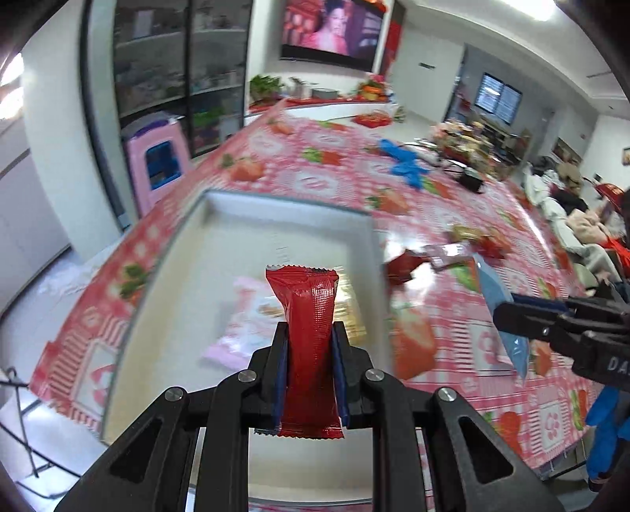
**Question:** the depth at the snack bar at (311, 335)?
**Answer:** I'd estimate 0.109 meters.

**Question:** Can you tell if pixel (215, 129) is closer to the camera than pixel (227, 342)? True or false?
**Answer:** False.

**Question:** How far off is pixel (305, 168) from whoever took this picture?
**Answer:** It's 0.406 meters away.

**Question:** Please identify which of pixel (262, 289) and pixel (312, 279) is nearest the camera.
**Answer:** Closer: pixel (312, 279)

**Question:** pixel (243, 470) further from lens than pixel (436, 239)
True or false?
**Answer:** False.

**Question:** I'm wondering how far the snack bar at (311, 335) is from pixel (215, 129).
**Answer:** Just about 1.753 meters.

